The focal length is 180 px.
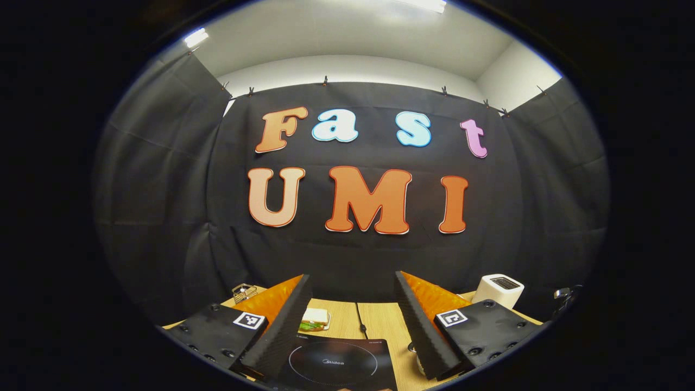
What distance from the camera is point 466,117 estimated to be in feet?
2.558

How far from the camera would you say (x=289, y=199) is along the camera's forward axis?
30.24 inches

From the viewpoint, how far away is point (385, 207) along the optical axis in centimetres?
73.9

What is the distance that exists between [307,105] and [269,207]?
685mm

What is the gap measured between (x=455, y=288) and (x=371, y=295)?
0.465 meters

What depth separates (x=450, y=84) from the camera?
3.907 ft

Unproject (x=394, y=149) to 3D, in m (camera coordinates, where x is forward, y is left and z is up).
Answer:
(0.777, -0.226, 0.265)

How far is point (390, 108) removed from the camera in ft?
2.679

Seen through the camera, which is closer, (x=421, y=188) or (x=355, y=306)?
(x=355, y=306)

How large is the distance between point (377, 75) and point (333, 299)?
1968 millimetres

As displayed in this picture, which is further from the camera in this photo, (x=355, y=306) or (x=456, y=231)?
(x=456, y=231)

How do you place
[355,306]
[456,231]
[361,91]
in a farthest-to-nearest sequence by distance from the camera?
[361,91]
[456,231]
[355,306]

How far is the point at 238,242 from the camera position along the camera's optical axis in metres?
0.767

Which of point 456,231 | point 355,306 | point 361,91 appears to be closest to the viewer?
point 355,306

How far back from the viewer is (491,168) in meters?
0.735

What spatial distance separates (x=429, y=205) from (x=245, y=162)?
3.226 feet

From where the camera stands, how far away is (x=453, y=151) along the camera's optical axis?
758 millimetres

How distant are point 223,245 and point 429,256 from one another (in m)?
1.046

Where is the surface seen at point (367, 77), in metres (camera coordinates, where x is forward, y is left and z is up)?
(1.239, -0.193, 1.274)

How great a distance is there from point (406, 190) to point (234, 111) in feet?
3.950

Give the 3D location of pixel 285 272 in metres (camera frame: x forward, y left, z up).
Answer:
(0.732, 0.298, -0.408)

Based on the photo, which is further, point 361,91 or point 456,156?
point 361,91

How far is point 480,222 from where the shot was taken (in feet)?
2.344
